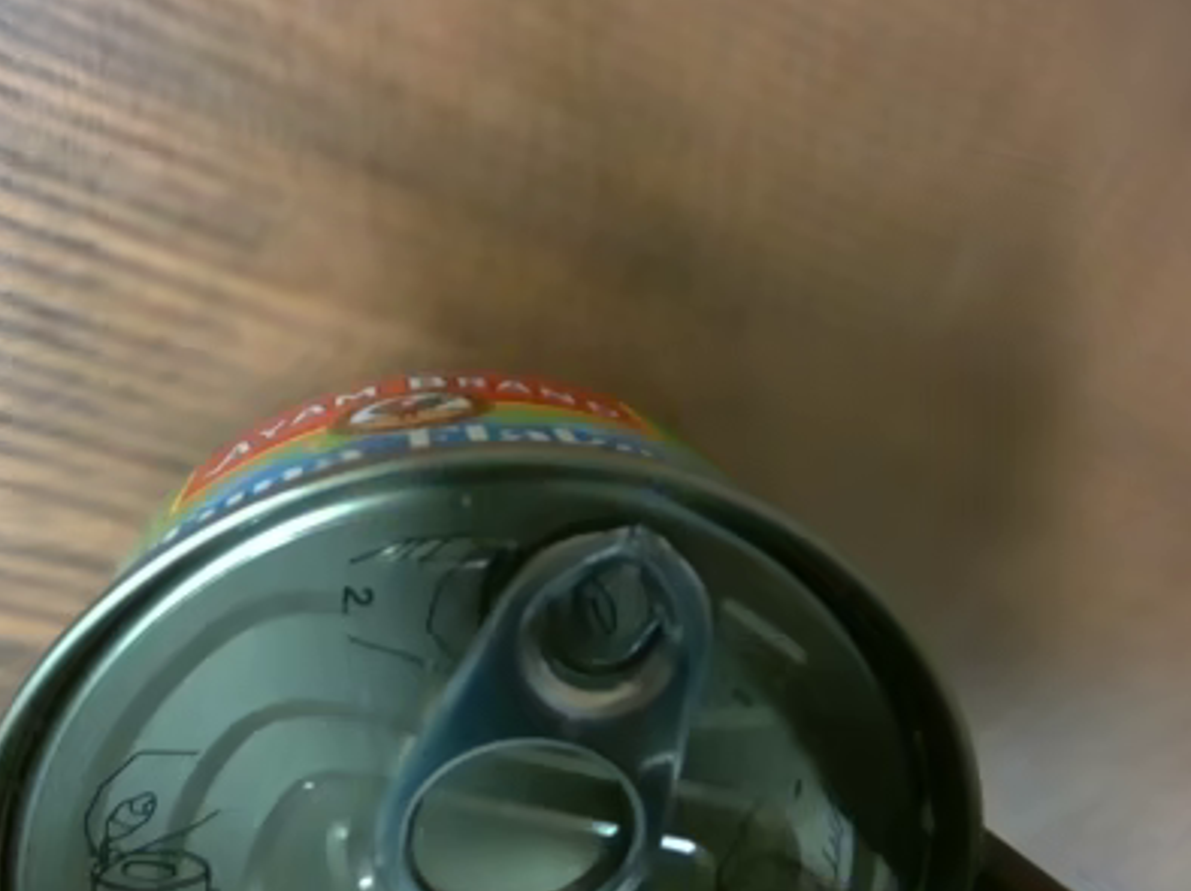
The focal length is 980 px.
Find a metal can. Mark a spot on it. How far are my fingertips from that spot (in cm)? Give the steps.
Where the fingertips would meet: at (487, 850), depth ≈ 9.5 cm
Metal can: at (479, 762), depth ≈ 7.7 cm
Ahead = object depth - fingertip depth = 7.7 - 9.5 = -1.8 cm
Right of the fingertips ≈ 0.0 cm
Down from the fingertips ≈ -1.3 cm
Distance = √(ahead² + right² + down²) = √((-1.8)² + 0.0² + (-1.3)²) = 2.2 cm
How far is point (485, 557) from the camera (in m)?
0.073
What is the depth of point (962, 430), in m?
0.109
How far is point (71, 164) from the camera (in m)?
0.082
